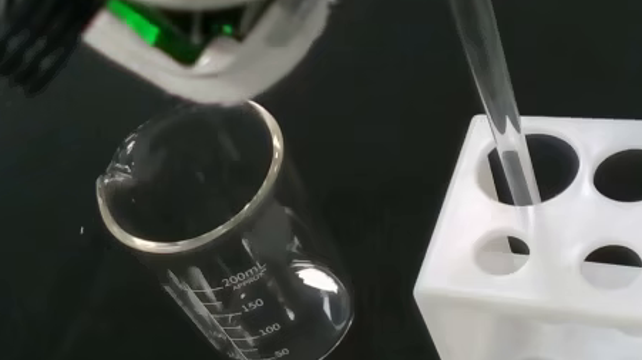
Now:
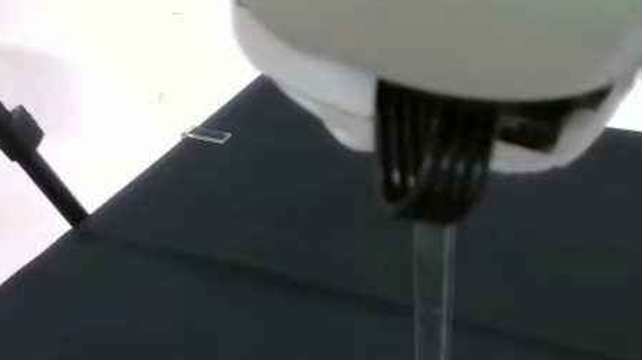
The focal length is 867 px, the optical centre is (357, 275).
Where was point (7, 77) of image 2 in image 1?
out of view
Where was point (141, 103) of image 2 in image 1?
out of view
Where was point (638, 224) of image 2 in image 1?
out of view
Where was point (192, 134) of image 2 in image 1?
out of view
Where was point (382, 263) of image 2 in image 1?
out of view
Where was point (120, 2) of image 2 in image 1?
out of view
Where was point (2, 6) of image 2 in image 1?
out of view
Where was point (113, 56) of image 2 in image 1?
out of view
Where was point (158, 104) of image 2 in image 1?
out of view
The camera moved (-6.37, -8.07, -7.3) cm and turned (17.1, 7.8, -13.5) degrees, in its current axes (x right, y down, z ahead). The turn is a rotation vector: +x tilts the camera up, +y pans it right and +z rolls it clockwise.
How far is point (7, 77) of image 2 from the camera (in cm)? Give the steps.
Same point in image 1: out of view, so can't triangulate
Estimated depth ≈ 280.8 cm
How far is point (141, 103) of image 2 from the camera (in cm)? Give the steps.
Same point in image 1: out of view, so can't triangulate
Estimated depth ≈ 265.0 cm
